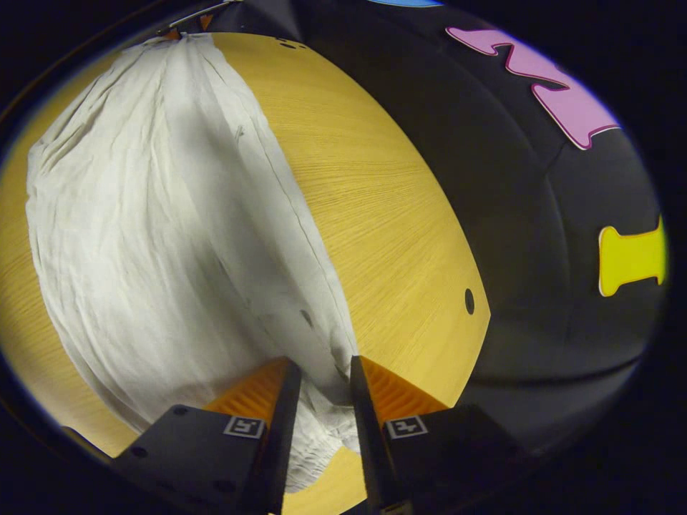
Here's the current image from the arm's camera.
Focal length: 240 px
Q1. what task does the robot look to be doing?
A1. It seems to be handling a white cloth on a table, maybe spreading or folding it.

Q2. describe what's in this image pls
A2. A fisheye wrist-cam view of a two-jaw gripper at a crumpled white cloth on a yellow wood-grain tabletop, with a black surface bearing pink and yellow letter-like shapes to the right and another gripper partly visible at the top.

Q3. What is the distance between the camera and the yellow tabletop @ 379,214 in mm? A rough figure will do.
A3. Approximately 252mm.

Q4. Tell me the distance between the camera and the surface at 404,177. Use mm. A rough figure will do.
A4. Approximately 337mm.

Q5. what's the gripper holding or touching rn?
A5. a piece of white fabric

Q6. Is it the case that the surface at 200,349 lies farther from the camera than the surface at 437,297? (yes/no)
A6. No.

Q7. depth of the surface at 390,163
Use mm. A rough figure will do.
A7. Approximately 325mm.

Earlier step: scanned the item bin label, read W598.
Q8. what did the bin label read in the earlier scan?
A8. W598

